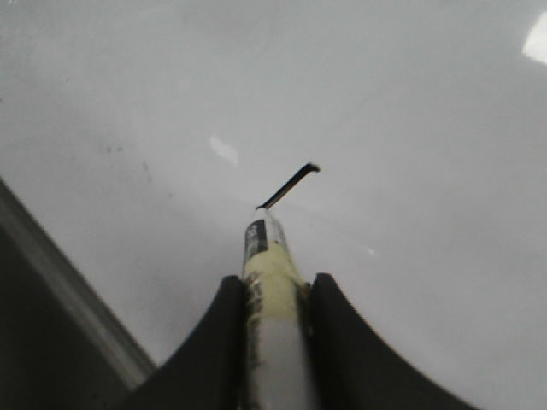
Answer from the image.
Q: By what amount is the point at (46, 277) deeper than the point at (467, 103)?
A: About 72 millimetres.
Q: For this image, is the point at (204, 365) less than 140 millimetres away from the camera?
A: Yes.
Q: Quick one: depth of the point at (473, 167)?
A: About 151 millimetres.
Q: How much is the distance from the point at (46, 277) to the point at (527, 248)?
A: About 225 millimetres.
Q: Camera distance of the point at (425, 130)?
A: About 157 millimetres.
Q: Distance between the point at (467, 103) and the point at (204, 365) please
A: About 130 millimetres.
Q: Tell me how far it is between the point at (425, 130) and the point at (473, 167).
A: About 22 millimetres.
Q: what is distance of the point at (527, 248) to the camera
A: About 143 millimetres.
